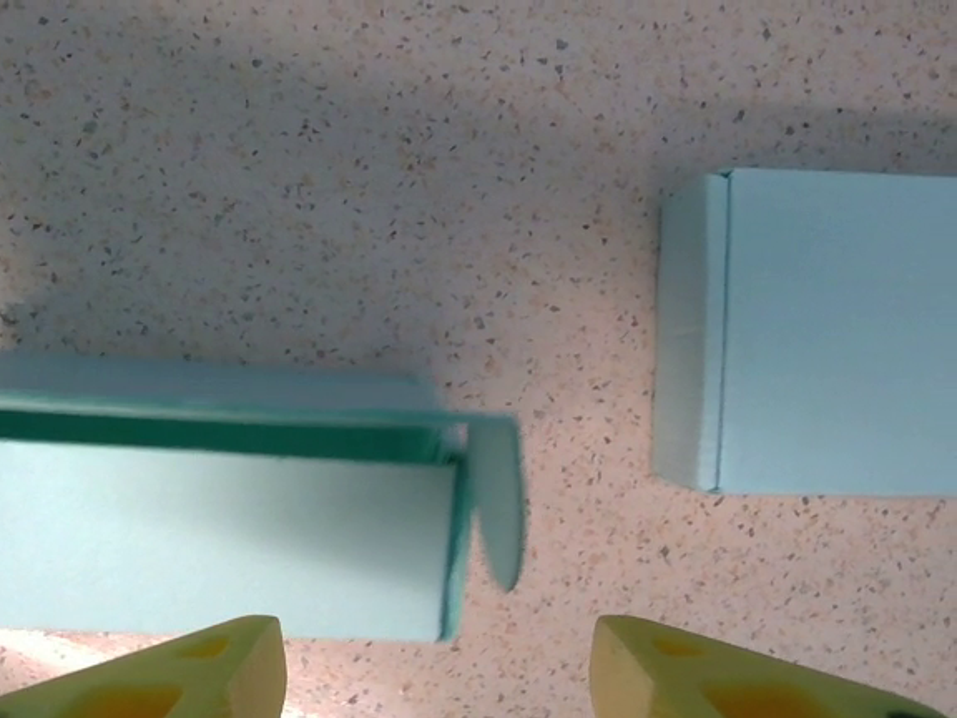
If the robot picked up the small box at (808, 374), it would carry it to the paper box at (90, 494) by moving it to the left in the frame.
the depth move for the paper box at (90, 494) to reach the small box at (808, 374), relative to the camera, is farther
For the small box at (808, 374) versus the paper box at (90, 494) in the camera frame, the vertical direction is up.
